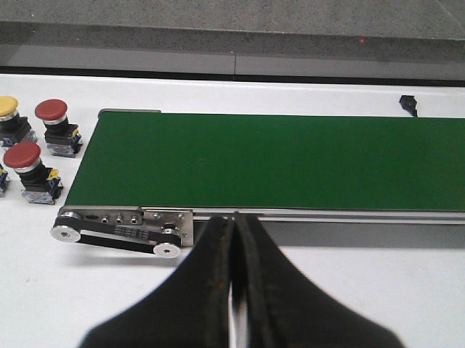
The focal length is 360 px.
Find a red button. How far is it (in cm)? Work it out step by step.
Position in the image: (52, 109)
Edge pixels: (35, 110), (66, 110)
Span in pixels = 66 - 35 = 31 px
Physical span: about 3.7 cm
Distance = focal length * physical span / span in pixels = 360 * 3.7 / 31 = 43.0 cm
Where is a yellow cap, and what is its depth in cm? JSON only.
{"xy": [9, 103], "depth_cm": 44.7}
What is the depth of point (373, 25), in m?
0.592
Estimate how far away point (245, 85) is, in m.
0.624
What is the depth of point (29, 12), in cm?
57.2
